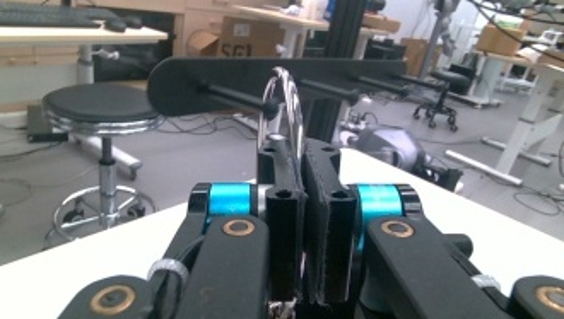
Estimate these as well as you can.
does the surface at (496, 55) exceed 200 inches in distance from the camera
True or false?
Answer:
False
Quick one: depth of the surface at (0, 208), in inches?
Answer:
47.5 inches
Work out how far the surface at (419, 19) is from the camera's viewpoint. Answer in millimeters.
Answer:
4092 millimeters
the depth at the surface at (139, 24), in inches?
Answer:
54.9 inches
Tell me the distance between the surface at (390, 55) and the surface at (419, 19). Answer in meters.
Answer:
0.792 meters
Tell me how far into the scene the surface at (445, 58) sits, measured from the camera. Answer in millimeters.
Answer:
4145 millimeters
